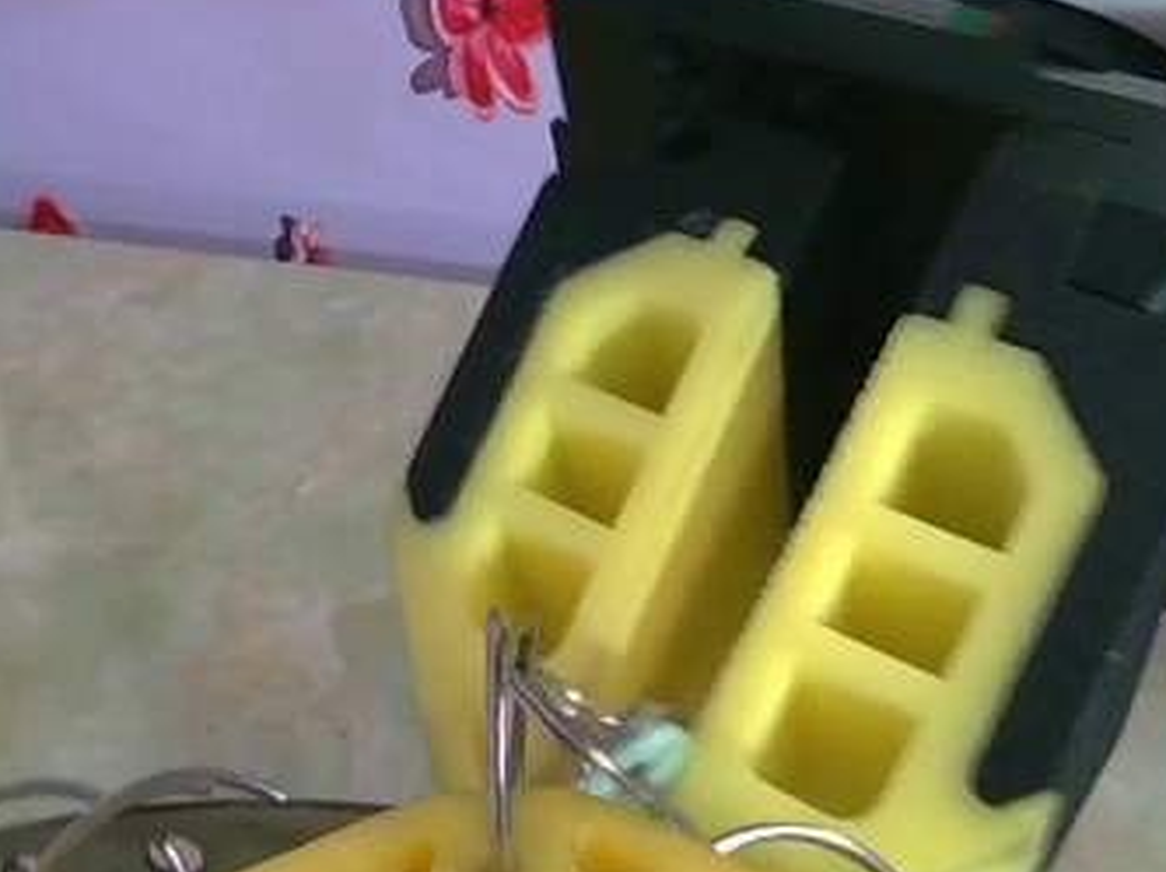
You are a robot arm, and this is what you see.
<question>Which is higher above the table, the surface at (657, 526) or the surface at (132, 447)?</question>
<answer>The surface at (657, 526).</answer>
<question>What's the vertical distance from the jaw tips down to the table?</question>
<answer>Roughly 222 millimeters.</answer>
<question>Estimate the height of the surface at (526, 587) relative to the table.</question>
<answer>Roughly 217 millimeters.</answer>
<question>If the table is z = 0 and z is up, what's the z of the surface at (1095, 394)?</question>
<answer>Roughly 239 millimeters.</answer>
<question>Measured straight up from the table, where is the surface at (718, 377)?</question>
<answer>Roughly 235 millimeters.</answer>
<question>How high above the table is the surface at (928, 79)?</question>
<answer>Roughly 257 millimeters.</answer>
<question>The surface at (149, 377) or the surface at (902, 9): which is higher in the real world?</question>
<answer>The surface at (902, 9).</answer>
